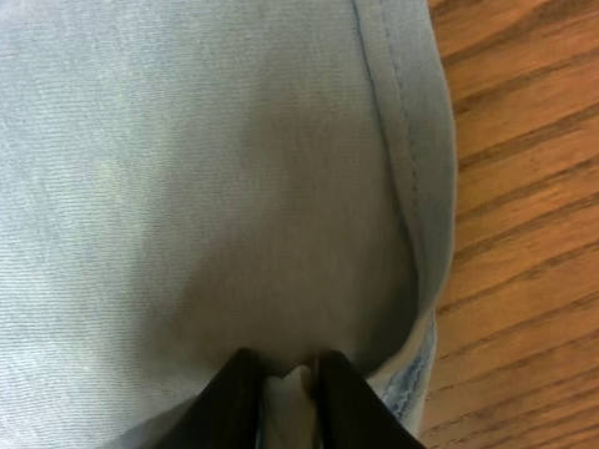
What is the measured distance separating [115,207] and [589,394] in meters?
0.12

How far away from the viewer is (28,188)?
86mm

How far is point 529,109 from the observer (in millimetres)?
88

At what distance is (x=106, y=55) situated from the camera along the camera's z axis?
0.08m

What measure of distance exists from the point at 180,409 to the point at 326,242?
0.06 meters

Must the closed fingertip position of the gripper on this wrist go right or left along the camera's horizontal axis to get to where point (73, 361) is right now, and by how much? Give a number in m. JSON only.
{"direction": "left", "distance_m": 0.051}

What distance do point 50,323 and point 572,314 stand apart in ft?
0.41

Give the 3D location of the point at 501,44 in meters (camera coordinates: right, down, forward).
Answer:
(0.042, -0.038, 0.085)

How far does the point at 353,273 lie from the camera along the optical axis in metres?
0.09

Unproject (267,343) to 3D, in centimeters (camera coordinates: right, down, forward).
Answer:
(-0.8, 2.8, 9.6)

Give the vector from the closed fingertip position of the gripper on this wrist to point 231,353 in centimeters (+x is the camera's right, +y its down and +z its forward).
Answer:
(-1.3, -0.4, 0.1)

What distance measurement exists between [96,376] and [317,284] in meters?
0.06

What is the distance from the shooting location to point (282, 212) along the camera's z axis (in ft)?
0.29

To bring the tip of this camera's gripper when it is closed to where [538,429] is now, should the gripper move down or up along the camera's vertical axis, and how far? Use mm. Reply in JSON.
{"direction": "down", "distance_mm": 18}

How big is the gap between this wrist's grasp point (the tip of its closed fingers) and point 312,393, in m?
0.008

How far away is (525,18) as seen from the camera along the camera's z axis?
0.276 feet

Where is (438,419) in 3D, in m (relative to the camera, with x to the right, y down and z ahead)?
(0.035, 0.050, 0.103)

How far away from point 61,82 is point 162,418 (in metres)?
0.08

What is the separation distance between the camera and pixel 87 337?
3.69 inches

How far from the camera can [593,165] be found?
91 mm

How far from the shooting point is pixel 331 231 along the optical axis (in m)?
0.09

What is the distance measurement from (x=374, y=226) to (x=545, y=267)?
0.138 ft
